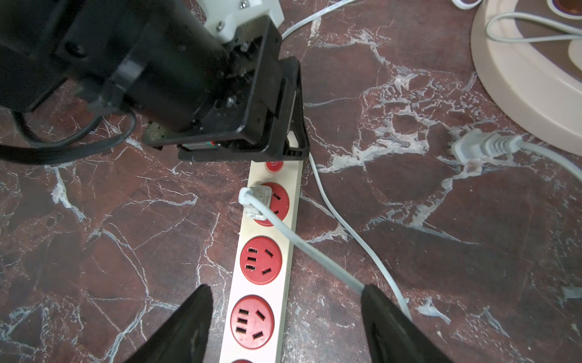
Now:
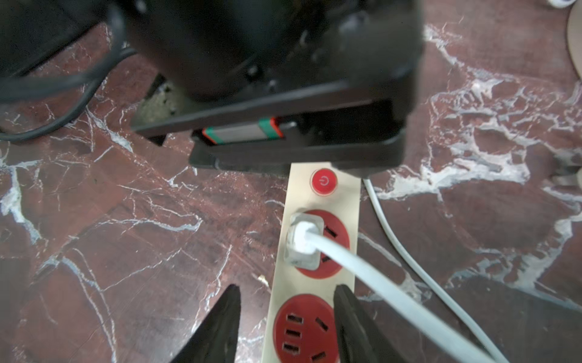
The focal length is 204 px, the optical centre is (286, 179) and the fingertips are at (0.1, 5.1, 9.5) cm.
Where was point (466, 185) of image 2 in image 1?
[383, 158]
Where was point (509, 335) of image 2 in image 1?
[402, 257]
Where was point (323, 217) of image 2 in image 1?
[272, 187]
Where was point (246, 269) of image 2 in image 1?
[230, 228]
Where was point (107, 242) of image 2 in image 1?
[132, 217]
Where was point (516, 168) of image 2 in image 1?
[420, 143]
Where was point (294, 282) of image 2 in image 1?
[253, 229]
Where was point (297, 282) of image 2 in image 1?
[255, 229]
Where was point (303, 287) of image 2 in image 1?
[259, 232]
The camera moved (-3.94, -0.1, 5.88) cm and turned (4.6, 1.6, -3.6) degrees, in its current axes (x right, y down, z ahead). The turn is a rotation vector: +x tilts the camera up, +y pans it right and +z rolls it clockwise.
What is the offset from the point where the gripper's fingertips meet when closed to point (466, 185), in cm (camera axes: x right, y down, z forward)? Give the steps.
Match in image 1: (383, 158)
Lens distortion: small
With the camera's turn undone = (383, 158) rotated by (-4.6, -1.6, 3.6) degrees = (376, 180)
Disparity in x = 376 − 466 = -90 px
Pixels from centre = 376 − 286 = 90 px
Depth = (focal length × move right − pixels from centre × move ahead) ÷ disparity = (204 × (-3.94) − 90 × 5.88) ÷ (-90) = (-803.76 − 529.2) ÷ (-90) = -1332.96 ÷ (-90) = 14.8 cm
Right of the camera = (x − centre x) × depth ÷ focal length = (466 − 286) × 14.8 ÷ 204 = 13.1 cm
Down from the camera = (y − centre y) × depth ÷ focal length = (185 − 179) × 14.8 ÷ 204 = 0.4 cm
From the fingertips = (right, down, depth) − fingertips = (13.1, 0.4, 14.8) − (0.1, 5.1, 9.5) = (13.0, -4.7, 5.3) cm
Is that point where the fingertips would close? no
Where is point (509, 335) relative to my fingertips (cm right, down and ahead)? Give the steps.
Match in image 1: (402, 257)
Lens distortion: small
With the camera's turn undone = (402, 257) rotated by (-4.6, -1.6, 3.6) degrees = (393, 282)
Disparity in x = 393 − 509 = -116 px
Pixels from centre = 393 − 286 = 107 px
Depth = (focal length × move right − pixels from centre × move ahead) ÷ disparity = (204 × (-3.94) − 107 × 5.88) ÷ (-116) = (-803.76 − 629.16) ÷ (-116) = -1432.92 ÷ (-116) = 12.4 cm
Right of the camera ≈ 13.5 cm
Down from the camera ≈ 8.9 cm
From the fingertips = (right, down, depth) − fingertips = (13.5, 8.9, 12.4) − (0.1, 5.1, 9.5) = (13.4, 3.8, 2.9) cm
Is that point where the fingertips would close? no
